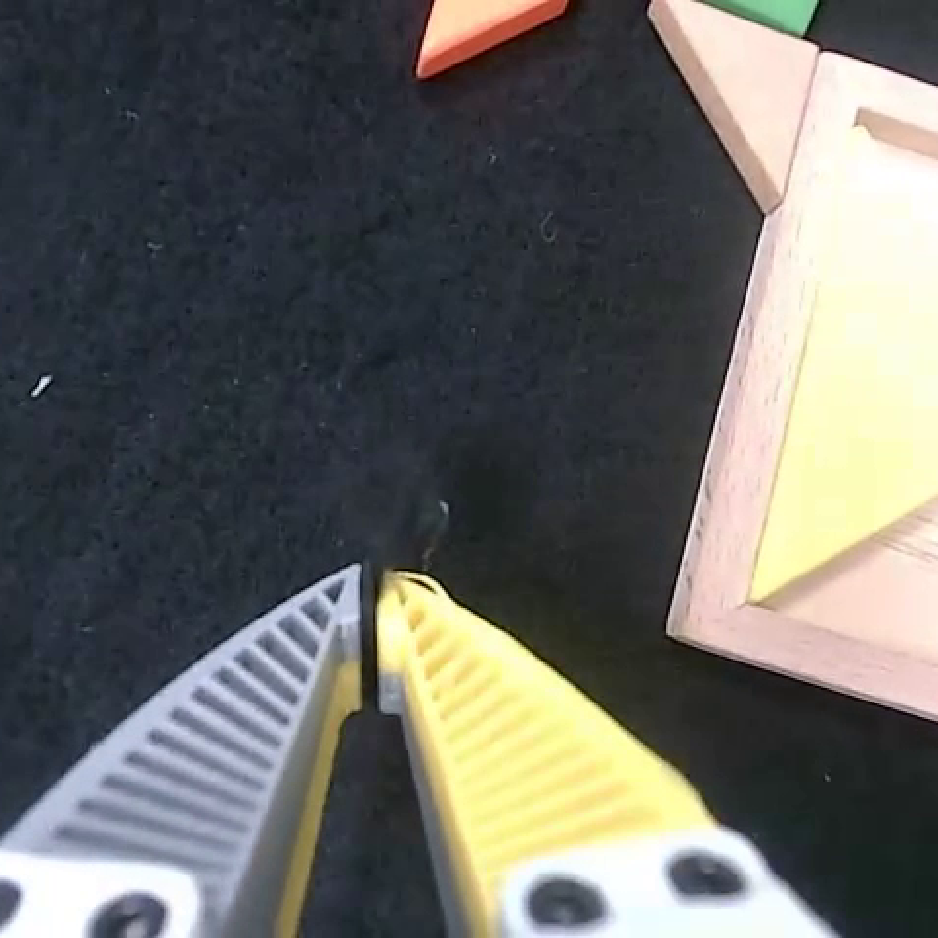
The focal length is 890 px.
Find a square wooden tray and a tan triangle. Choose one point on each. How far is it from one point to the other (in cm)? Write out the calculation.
Square wooden tray: at (733, 489), depth ~ 16.3 cm
Tan triangle: at (733, 86), depth ~ 17.7 cm
Difference across the image ~ 7.9 cm
Depth difference = 17.7 - 16.3 = 1.4 cm
Distance = sqrt(difference across the image**2 + depth difference**2) = sqrt(7.9**2 + 1.4**2) = 8.0 cm
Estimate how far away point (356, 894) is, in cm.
14.7
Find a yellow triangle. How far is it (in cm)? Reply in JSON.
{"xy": [909, 421], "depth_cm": 16.9}
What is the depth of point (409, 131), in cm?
17.1
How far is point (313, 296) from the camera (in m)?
0.16
